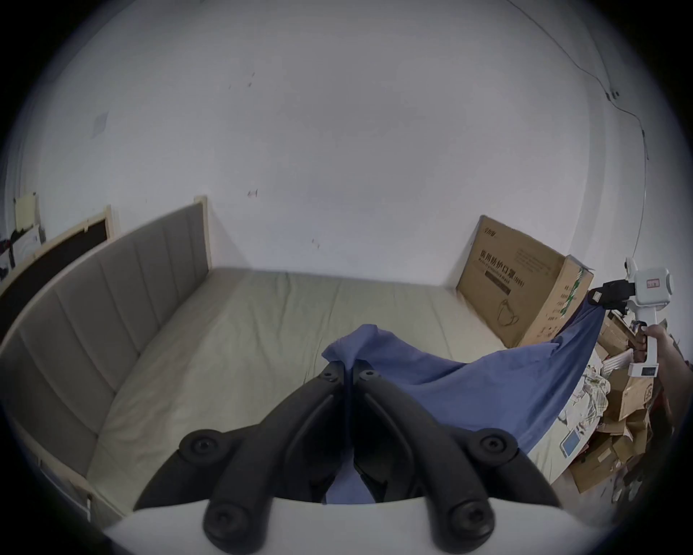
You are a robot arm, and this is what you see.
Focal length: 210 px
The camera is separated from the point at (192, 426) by 0.312 meters.
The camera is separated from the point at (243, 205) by 0.888 meters.
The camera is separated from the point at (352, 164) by 0.855 meters.
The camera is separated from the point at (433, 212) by 0.995 meters.
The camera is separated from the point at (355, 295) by 0.960 meters.
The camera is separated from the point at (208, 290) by 0.795 meters.
